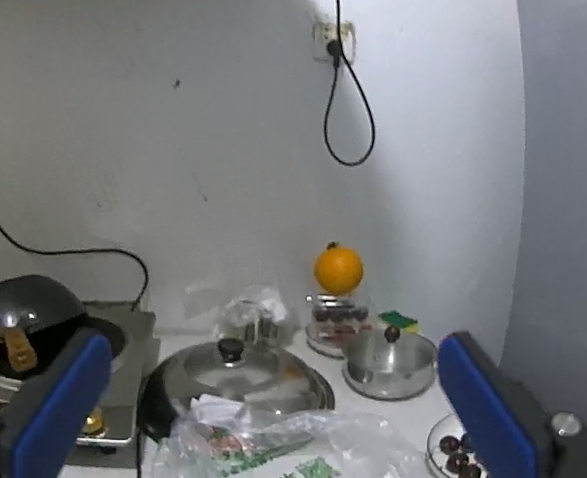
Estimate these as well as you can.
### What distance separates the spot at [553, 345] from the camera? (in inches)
26.8 in

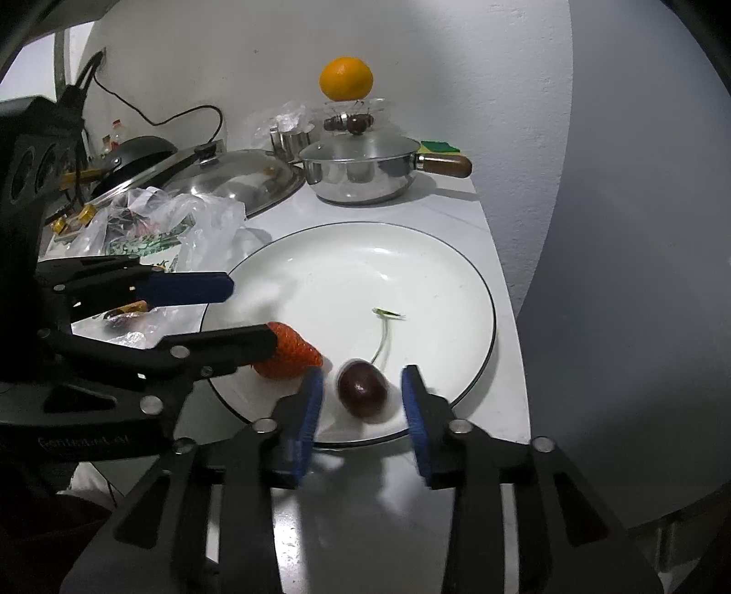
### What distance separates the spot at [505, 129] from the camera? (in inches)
18.8 in

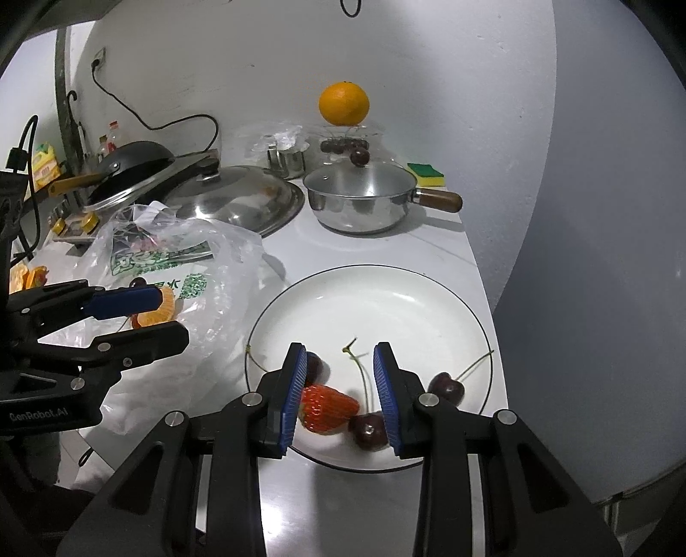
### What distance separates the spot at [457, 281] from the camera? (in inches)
11.3 in

